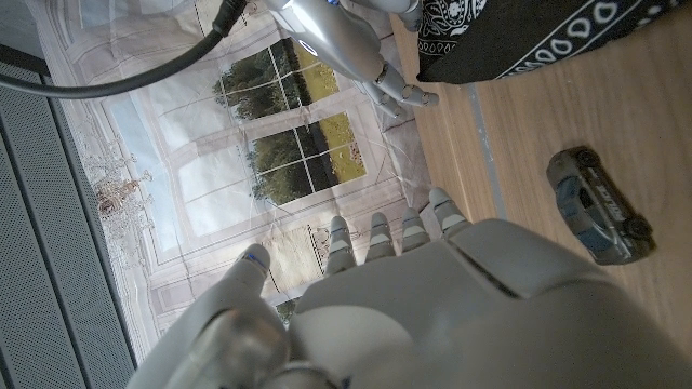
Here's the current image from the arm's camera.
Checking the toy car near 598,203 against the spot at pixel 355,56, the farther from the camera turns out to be the spot at pixel 355,56.
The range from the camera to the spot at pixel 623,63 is 0.13m.
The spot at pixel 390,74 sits 0.25m from the camera.
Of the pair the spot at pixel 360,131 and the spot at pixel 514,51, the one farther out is the spot at pixel 360,131.
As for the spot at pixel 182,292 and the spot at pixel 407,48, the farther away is the spot at pixel 182,292.
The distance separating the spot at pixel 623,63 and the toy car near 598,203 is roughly 0.07m.
